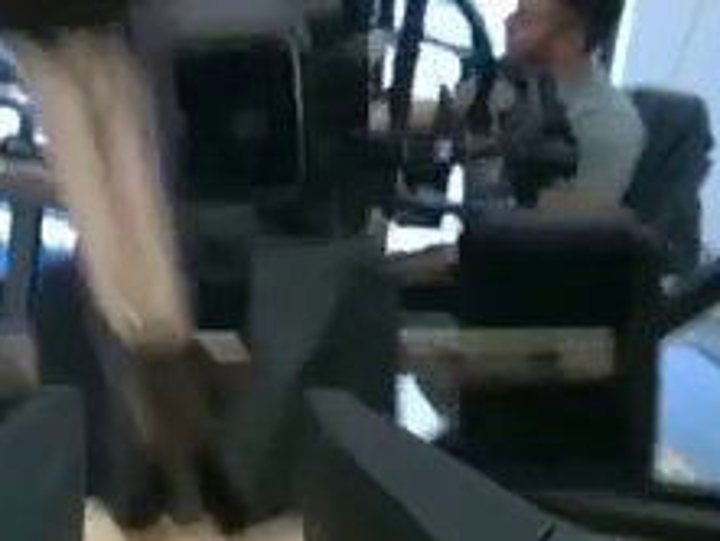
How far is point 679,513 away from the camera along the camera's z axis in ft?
2.423

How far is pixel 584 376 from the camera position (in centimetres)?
24.9

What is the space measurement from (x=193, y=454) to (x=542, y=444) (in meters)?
0.109

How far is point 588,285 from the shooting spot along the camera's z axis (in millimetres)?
247

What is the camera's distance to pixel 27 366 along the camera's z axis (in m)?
0.243

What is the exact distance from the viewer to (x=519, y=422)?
0.833 feet

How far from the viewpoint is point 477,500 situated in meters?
0.084

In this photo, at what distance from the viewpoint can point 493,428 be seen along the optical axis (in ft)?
0.837

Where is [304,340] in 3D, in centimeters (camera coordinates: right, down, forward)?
(-1.1, 1.4, 20.7)

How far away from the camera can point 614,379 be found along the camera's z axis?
249mm

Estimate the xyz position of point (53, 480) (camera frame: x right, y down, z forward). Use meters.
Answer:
(-0.024, 0.016, 0.080)

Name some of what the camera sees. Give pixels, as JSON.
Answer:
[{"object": "makeup brush", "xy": [89, 151]}]
